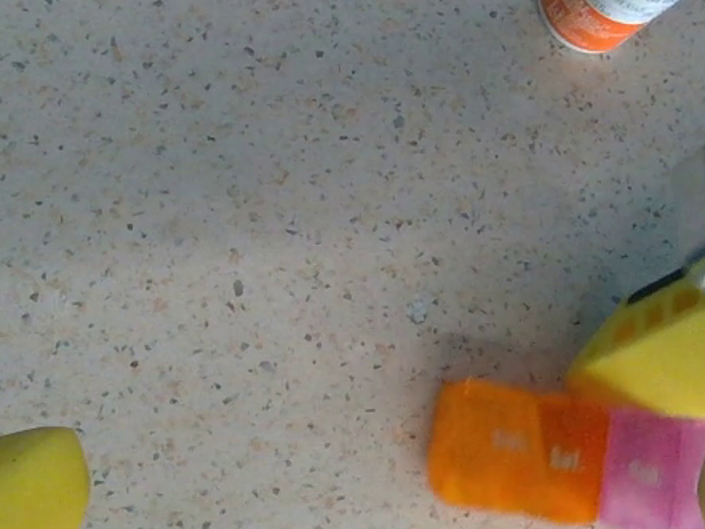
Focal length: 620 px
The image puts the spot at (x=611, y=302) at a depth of 24 cm.
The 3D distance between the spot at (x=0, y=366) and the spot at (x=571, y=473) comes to 19 cm.
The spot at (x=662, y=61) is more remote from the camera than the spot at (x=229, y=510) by 5 cm.
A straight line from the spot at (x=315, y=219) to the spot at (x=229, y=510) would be 10 cm long.
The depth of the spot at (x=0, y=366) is 20 cm.
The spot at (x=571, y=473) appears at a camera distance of 20 cm.
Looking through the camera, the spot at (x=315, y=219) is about 22 cm away.
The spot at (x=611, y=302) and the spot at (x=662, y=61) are 11 cm apart.
